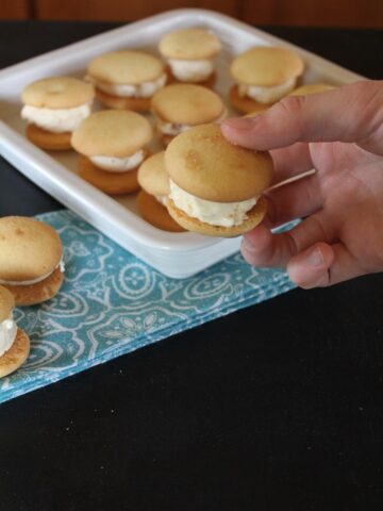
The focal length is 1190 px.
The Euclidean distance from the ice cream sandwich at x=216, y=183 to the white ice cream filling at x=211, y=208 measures 2.8 cm.
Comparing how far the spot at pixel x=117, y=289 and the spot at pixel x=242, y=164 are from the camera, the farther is the spot at pixel x=117, y=289.
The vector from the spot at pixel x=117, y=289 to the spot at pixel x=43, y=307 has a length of 4.7 cm.
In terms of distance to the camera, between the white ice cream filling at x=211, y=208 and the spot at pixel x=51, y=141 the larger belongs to the spot at pixel x=51, y=141.
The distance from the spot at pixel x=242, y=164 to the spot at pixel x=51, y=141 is 28.6 cm.
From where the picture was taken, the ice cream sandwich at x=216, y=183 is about 59.2 cm away.
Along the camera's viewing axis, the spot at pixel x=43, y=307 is 70.1 cm out.
